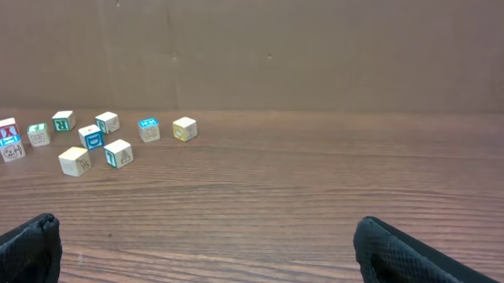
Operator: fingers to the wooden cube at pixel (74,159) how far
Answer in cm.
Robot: 39.2
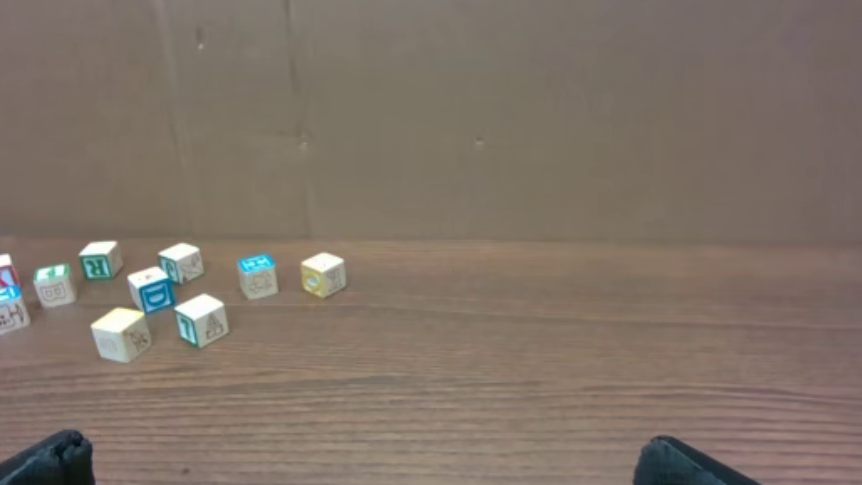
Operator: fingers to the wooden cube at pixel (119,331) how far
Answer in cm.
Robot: 39.2
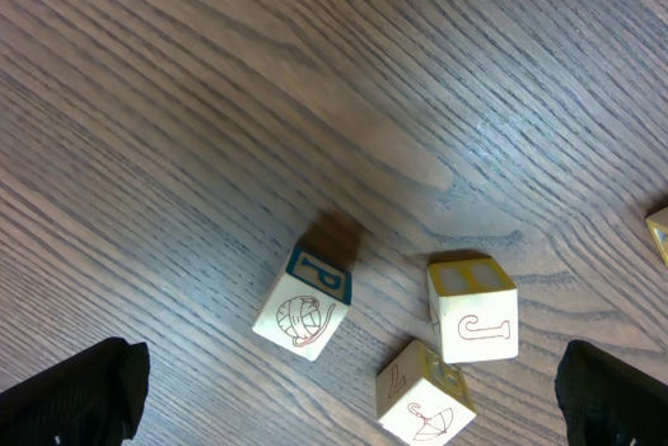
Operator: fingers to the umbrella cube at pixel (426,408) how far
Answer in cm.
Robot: 9.9
